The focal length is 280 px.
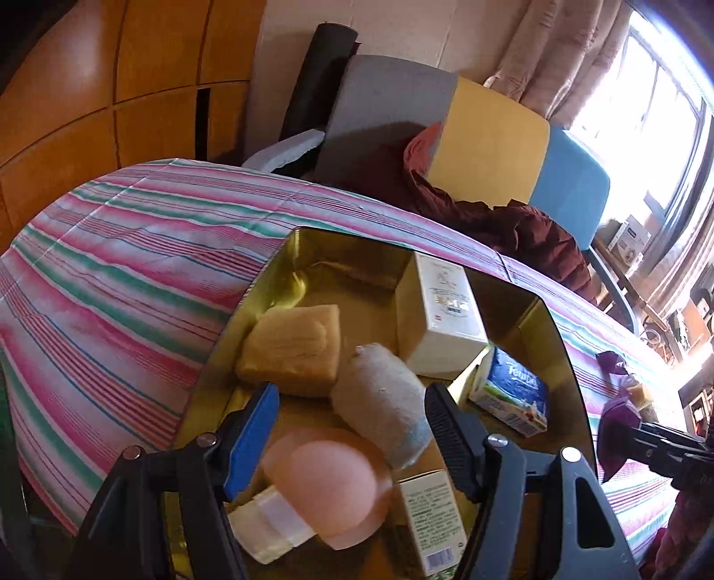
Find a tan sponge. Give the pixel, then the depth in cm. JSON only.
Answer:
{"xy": [292, 353], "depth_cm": 16.9}

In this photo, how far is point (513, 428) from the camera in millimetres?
187

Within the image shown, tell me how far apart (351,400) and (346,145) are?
901mm

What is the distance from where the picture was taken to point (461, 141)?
71.9cm

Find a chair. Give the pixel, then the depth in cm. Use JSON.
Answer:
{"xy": [491, 134], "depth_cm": 67.9}

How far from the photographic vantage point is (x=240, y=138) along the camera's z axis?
1.04 metres

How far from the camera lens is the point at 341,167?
0.86 metres

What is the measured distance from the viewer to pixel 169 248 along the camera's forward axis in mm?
260

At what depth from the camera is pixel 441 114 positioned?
2.254 feet

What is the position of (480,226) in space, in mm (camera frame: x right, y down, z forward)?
(333, -219, 628)

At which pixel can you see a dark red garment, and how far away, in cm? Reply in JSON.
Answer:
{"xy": [513, 223], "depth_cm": 53.5}

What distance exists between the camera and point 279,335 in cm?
17.7

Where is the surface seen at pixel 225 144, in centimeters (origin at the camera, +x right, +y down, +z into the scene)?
(-54.5, -72.2, 93.8)

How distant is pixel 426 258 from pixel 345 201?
21.9 centimetres

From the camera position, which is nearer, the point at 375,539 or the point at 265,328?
the point at 375,539

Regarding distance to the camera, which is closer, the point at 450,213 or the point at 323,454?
the point at 323,454

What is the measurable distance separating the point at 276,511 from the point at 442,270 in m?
0.21

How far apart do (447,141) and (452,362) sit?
0.84 meters

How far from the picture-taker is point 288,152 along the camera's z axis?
60.8 centimetres

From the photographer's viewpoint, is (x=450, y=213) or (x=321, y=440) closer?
(x=321, y=440)
